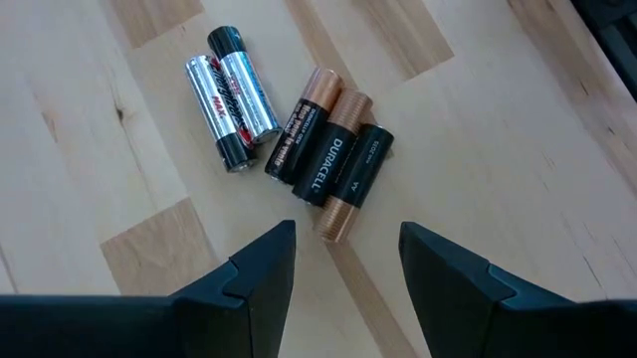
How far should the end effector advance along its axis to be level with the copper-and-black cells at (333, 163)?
2.3 cm.

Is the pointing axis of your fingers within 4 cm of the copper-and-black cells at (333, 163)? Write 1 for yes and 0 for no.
1

